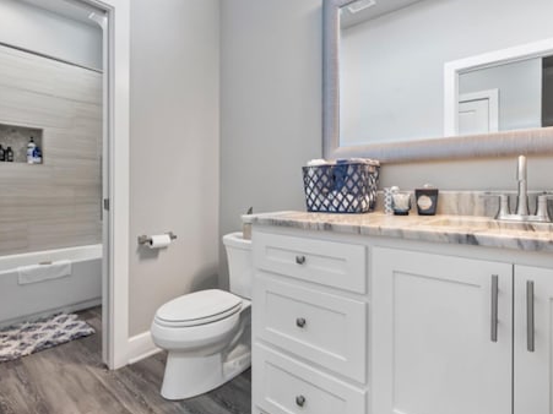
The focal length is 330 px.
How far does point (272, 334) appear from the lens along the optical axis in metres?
1.25

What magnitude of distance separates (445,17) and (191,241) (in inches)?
71.8

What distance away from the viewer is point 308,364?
116 cm

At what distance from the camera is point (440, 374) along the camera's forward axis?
2.91 ft

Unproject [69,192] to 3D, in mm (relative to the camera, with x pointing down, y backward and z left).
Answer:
(-136, -2970, 1914)

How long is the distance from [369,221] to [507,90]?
0.73 meters

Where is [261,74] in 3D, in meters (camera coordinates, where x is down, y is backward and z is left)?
(-0.82, -1.97, 0.09)

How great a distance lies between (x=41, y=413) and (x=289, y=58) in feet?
6.90

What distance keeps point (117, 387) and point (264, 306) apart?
0.96m

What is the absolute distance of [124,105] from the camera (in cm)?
175

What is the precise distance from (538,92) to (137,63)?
6.22 ft

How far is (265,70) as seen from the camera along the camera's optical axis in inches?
76.7

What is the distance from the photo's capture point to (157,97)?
1.92m

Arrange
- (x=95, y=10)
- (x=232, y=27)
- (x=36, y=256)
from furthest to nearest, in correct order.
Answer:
(x=36, y=256) → (x=232, y=27) → (x=95, y=10)

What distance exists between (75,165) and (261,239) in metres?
2.56

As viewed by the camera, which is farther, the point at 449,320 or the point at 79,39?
the point at 79,39

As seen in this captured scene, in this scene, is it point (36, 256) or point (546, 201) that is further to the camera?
point (36, 256)

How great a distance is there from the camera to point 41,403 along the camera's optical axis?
59.1 inches

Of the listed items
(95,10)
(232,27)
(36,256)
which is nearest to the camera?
(95,10)

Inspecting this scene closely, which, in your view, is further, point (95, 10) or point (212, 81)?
point (212, 81)

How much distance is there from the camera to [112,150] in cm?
173

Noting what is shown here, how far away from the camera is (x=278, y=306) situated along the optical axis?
4.04 feet

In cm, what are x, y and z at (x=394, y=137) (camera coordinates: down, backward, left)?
(-32, -148, -54)
